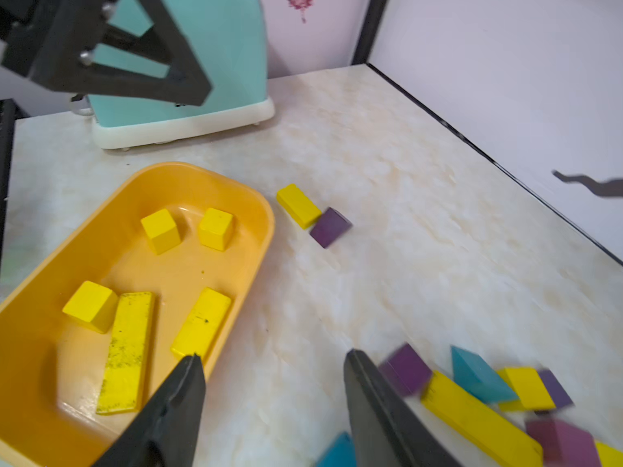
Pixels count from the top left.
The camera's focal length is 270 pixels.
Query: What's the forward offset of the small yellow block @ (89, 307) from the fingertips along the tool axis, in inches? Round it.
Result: 5in
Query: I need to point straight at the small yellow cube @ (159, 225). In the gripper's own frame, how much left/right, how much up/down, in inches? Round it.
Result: left by 5in, down by 2in
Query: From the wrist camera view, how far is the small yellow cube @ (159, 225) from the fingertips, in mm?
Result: 237mm
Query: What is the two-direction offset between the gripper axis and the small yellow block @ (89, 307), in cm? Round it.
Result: left by 16cm, down by 9cm
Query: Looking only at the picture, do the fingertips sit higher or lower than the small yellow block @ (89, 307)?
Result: lower
